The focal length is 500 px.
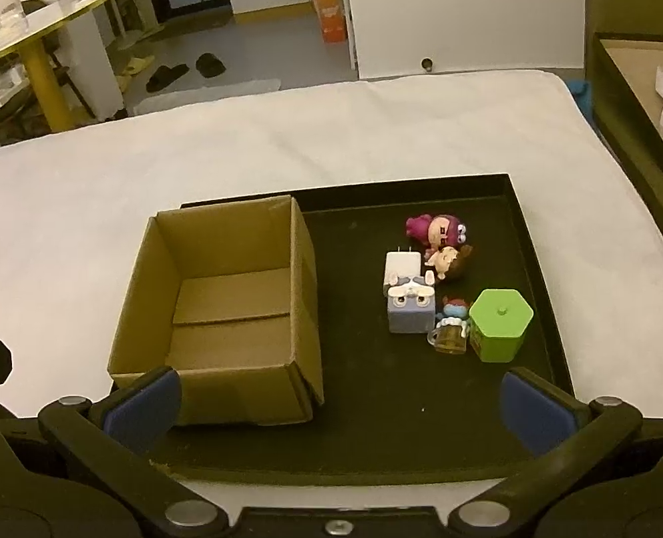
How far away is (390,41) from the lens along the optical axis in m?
1.592

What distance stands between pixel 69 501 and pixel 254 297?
433 mm

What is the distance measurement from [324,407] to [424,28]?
151.1 centimetres

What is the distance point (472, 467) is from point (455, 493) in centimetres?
2.5

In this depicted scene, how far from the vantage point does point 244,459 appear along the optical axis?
374mm

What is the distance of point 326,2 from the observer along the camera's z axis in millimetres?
2010

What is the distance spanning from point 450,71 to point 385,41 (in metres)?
0.260

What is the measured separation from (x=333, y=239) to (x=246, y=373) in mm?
240

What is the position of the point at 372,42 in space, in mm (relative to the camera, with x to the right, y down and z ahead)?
(142, -789, 1602)

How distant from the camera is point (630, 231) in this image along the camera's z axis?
0.475 meters

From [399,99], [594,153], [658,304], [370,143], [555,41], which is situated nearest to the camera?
[658,304]

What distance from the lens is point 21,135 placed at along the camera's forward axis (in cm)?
136.8

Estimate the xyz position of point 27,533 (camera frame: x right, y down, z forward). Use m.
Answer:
(-0.038, 0.033, 0.047)

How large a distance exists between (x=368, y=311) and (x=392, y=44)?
4.632ft

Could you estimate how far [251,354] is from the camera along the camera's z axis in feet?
1.438

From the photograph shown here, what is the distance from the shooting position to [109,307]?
521 millimetres

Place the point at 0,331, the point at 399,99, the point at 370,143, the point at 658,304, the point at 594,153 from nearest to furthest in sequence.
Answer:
the point at 658,304 < the point at 0,331 < the point at 594,153 < the point at 370,143 < the point at 399,99

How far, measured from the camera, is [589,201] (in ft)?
1.705

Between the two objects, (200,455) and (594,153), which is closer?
(200,455)

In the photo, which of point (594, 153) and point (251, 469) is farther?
point (594, 153)

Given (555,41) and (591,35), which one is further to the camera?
(555,41)

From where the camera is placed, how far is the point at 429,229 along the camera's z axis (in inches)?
19.21

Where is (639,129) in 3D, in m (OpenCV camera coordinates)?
(0.455, -0.203, 0.611)
